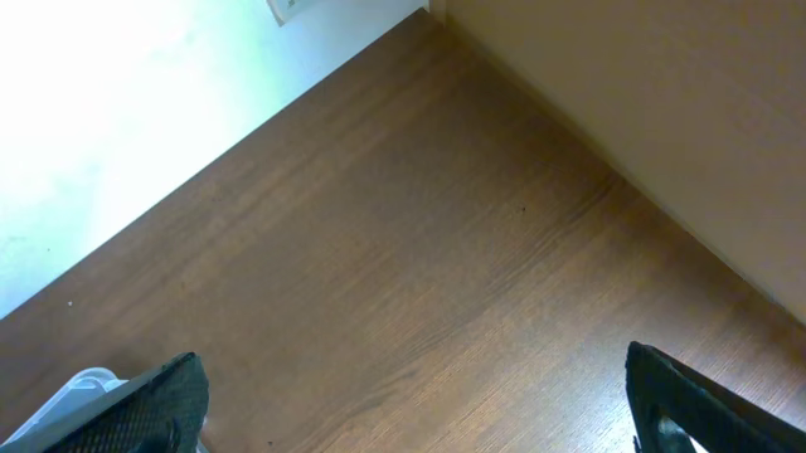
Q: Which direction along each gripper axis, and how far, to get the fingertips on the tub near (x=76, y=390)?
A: 0.309m left, 0.232m down and 0.211m forward
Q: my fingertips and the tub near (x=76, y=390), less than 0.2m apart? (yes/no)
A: no
